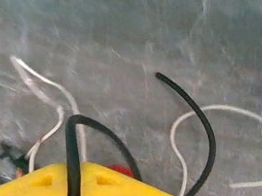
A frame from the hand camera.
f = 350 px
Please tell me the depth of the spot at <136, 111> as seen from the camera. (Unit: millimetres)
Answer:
Approx. 206 mm
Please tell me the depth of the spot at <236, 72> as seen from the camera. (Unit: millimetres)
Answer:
Approx. 207 mm
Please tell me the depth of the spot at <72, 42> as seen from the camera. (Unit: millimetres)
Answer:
Approx. 209 mm
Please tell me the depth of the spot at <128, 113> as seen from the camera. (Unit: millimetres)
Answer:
Approx. 205 mm
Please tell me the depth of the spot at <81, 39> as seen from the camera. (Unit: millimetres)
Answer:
Approx. 209 mm
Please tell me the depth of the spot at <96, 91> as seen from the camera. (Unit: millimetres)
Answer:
Approx. 206 mm
